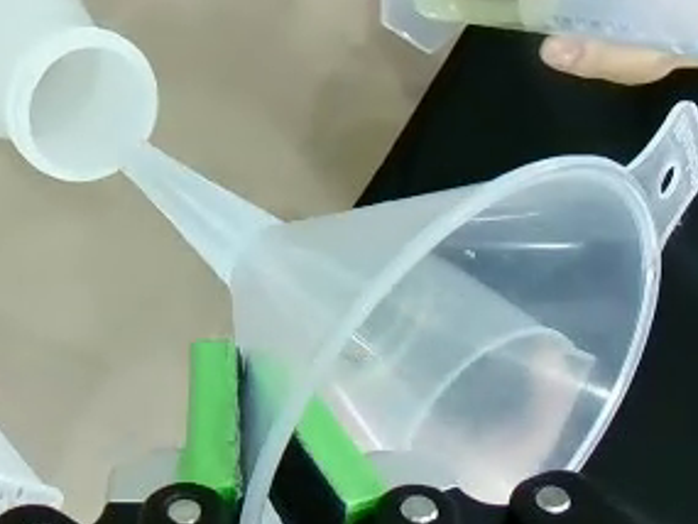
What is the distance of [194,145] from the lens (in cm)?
48.0

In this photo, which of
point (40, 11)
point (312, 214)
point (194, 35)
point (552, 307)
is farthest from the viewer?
point (312, 214)

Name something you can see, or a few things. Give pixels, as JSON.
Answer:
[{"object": "funnel", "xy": [459, 290]}]

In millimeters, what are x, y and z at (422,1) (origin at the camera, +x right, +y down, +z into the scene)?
(45, -150, 500)

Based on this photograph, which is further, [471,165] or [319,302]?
[471,165]

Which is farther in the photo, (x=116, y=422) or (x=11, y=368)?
(x=116, y=422)

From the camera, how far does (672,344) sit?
0.46 m

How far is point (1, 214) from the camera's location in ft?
1.40

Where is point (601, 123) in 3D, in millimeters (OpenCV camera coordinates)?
(158, -83, 533)

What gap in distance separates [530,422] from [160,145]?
325mm

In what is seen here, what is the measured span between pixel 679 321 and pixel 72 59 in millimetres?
348

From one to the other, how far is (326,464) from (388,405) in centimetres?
7.2

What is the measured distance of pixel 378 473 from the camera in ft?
0.41

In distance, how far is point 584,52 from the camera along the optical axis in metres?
0.40

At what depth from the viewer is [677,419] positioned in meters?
0.45

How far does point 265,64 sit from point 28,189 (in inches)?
5.95

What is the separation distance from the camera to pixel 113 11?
418 mm

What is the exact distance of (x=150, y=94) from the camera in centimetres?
26.6
